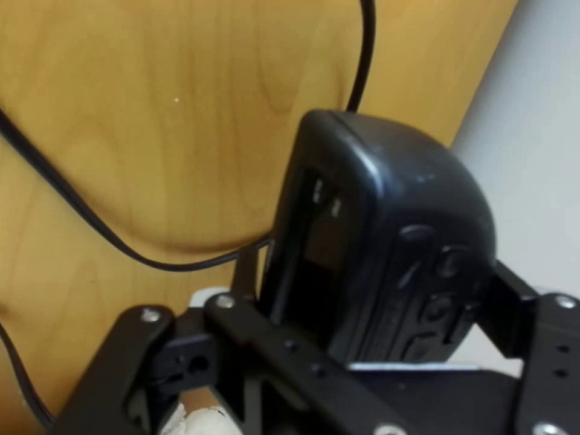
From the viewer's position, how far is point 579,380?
0.085 metres

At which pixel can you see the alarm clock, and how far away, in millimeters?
(385, 235), 109 millimeters

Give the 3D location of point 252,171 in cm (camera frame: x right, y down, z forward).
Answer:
(-1.7, -2.0, 19.7)

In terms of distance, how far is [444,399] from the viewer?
0.288ft

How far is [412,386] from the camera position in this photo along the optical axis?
9.1 centimetres

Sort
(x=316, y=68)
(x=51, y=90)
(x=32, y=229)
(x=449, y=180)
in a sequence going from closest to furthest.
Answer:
1. (x=449, y=180)
2. (x=51, y=90)
3. (x=32, y=229)
4. (x=316, y=68)

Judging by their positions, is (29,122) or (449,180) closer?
(449,180)

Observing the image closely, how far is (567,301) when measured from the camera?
4.80 inches

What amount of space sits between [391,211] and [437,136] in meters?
0.150

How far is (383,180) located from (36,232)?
0.439 feet

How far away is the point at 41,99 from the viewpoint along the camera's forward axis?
145 millimetres

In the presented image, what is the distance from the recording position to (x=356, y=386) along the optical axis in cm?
7.9

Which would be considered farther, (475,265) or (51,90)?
(51,90)

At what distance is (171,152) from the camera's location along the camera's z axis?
17.5cm

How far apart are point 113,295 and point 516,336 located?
0.159 metres

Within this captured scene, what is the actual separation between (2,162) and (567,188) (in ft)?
0.801

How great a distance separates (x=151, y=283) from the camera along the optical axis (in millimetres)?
203

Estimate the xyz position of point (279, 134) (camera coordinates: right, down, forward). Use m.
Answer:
(-0.005, -0.036, 0.194)
